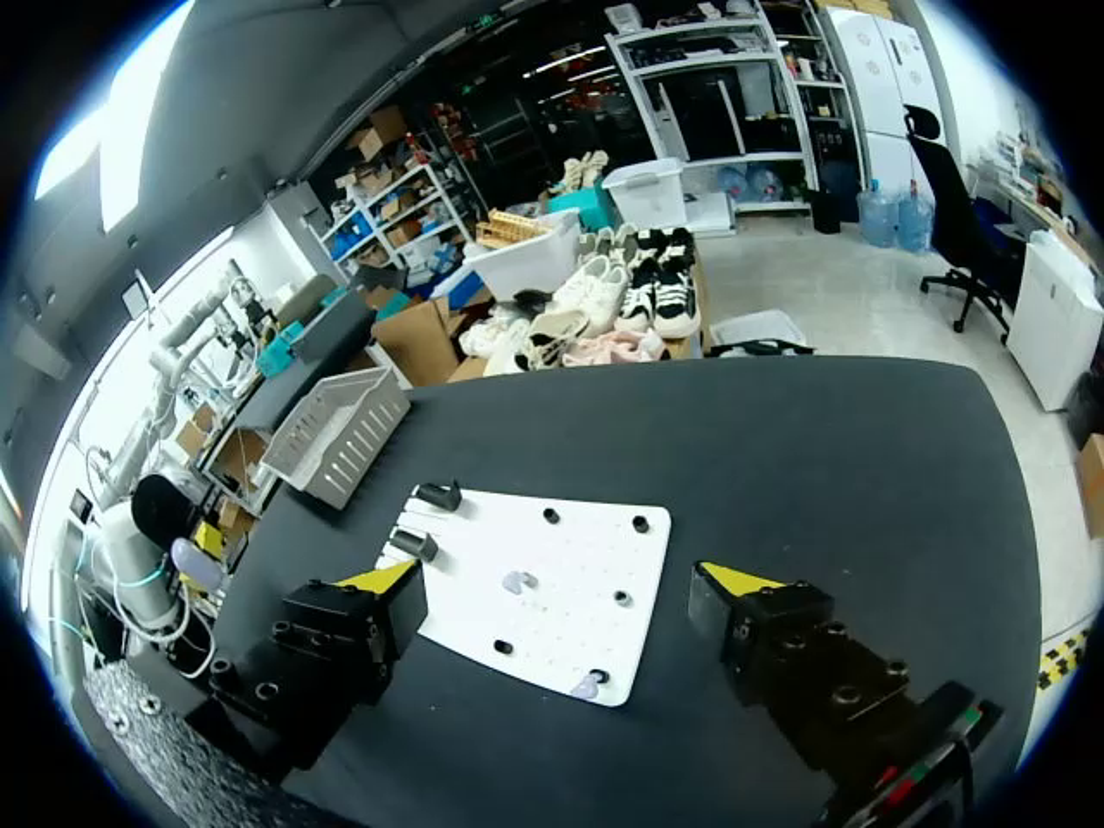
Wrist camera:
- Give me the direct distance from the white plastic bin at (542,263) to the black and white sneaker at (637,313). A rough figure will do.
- 483 millimeters
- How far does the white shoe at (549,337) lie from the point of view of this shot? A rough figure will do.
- 819 millimeters
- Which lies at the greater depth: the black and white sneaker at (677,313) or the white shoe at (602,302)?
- the white shoe
